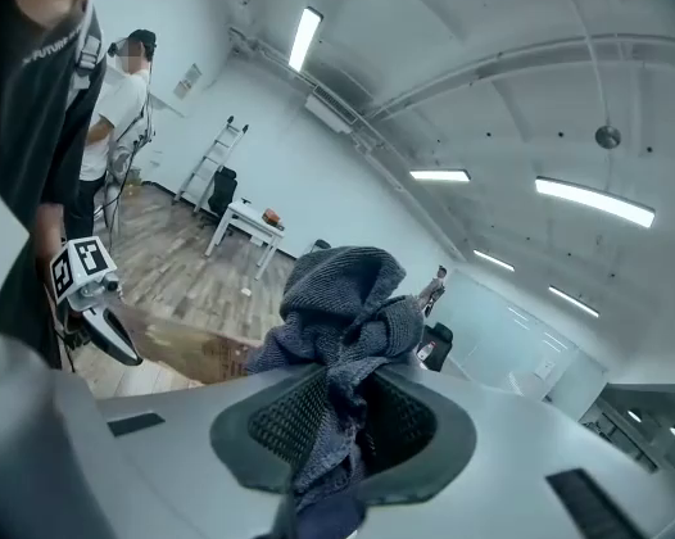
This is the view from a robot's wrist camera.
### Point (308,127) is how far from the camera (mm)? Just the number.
3433

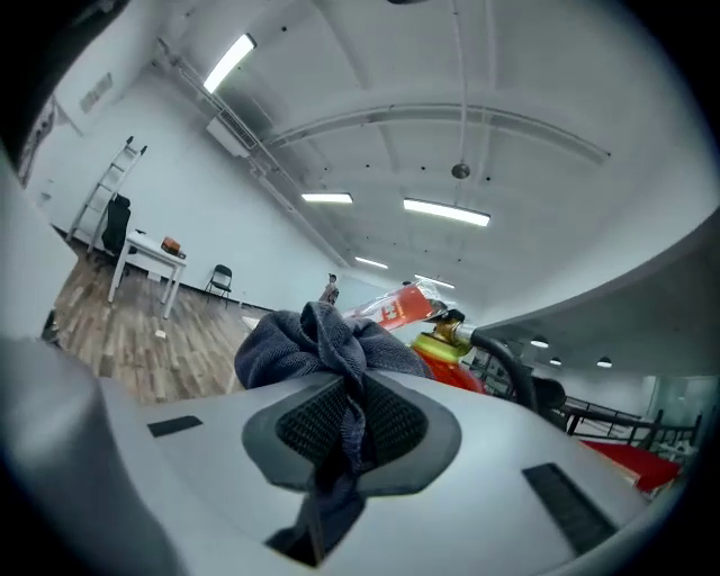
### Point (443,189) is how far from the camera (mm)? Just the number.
2673

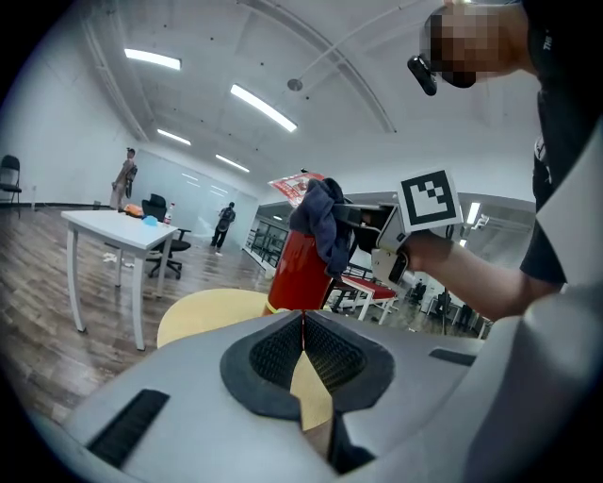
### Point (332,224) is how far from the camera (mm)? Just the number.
252

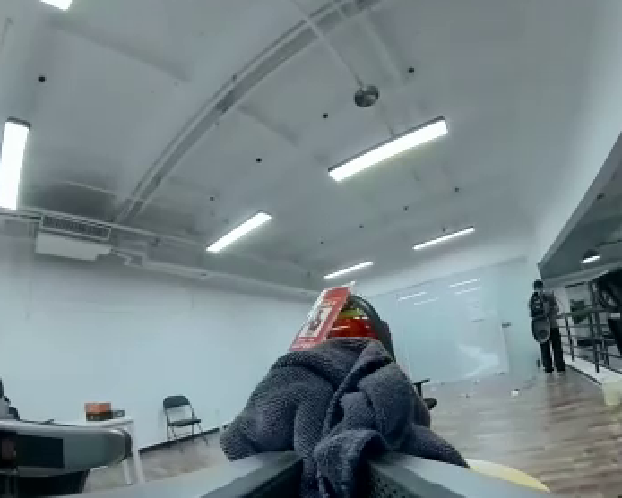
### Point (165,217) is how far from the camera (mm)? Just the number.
4468

